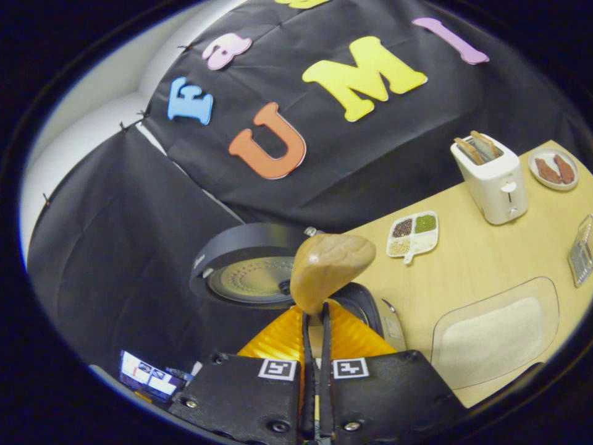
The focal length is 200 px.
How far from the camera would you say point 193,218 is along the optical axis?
914 mm

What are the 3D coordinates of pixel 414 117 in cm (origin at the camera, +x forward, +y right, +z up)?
(49.0, 38.3, 40.4)

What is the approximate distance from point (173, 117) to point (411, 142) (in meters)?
1.02

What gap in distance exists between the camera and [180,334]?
84.2cm

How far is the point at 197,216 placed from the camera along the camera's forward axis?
909mm

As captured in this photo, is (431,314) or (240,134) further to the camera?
(240,134)

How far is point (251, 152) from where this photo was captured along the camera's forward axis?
0.76 meters

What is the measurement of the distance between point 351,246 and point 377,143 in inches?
26.11

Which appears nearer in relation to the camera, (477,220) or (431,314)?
(431,314)

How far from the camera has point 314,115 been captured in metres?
0.62

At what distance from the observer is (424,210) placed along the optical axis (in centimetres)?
55.4

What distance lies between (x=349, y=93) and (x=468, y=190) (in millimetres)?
539

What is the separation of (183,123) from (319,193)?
0.74 m

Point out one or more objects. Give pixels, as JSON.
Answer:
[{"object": "open rice cooker", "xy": [286, 281]}]

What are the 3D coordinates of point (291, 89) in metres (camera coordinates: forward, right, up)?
(0.581, -0.030, 0.556)

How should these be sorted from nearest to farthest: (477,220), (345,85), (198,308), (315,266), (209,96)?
(315,266), (477,220), (345,85), (209,96), (198,308)

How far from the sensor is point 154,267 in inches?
38.74

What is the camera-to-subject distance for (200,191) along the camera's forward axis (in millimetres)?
854
